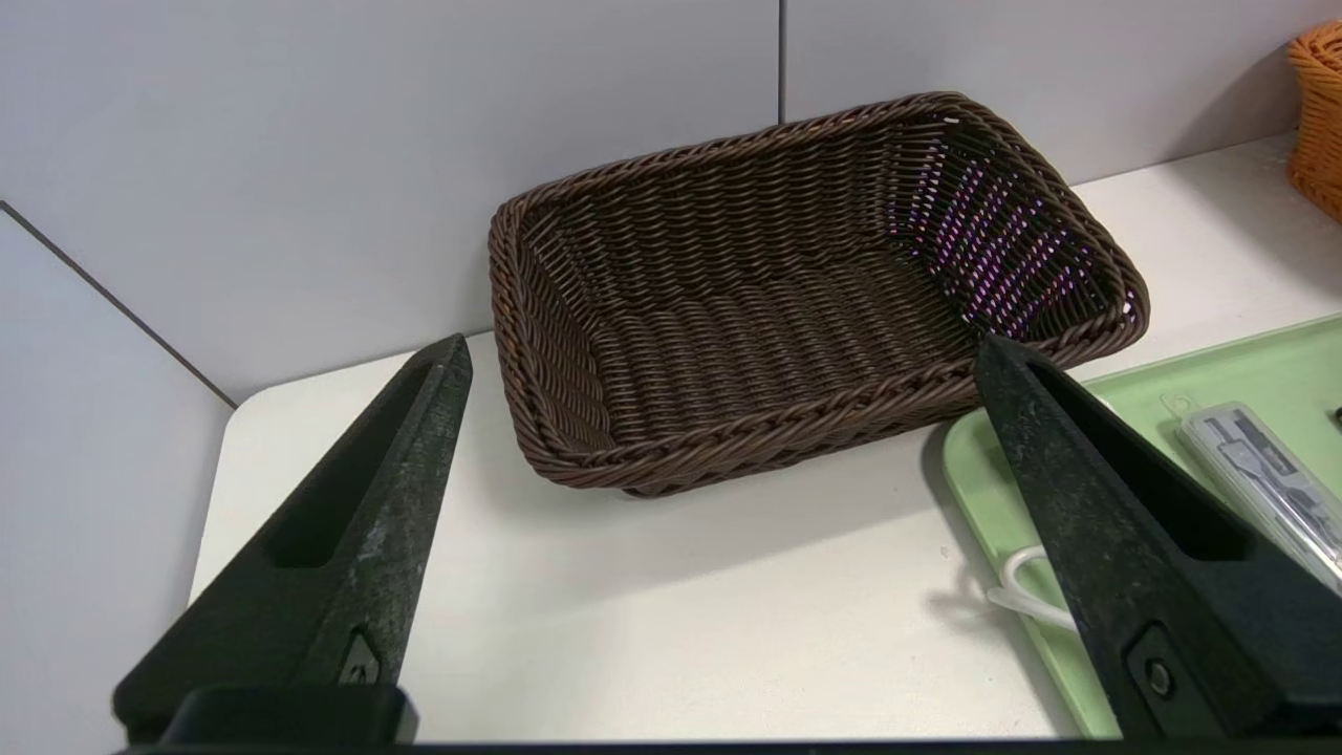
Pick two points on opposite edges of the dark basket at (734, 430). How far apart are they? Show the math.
Actual span ≈ 29.9 cm
Opposite edges: (500, 362), (1096, 219)
Apparent span = √((1096 − 500)² + (362 − 219)²) = 613 px
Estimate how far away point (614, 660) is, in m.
0.333
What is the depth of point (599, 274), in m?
0.431
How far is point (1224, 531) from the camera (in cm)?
7.6
